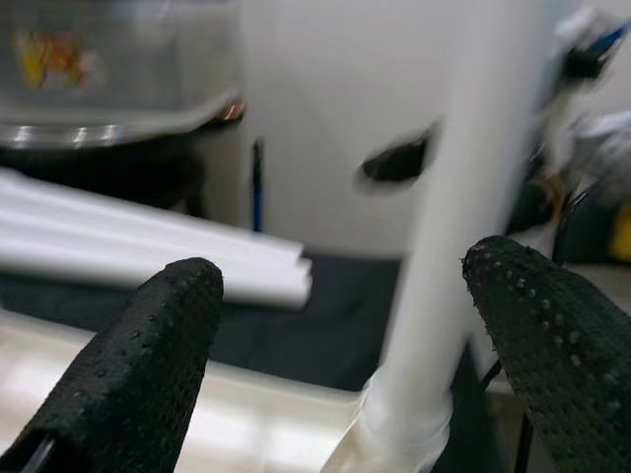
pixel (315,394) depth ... 30.3 cm
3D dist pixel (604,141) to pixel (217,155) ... 69.7 cm
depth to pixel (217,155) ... 85.7 cm
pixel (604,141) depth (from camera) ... 34.1 cm
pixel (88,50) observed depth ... 49.9 cm
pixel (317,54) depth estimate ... 79.1 cm
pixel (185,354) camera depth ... 7.4 cm
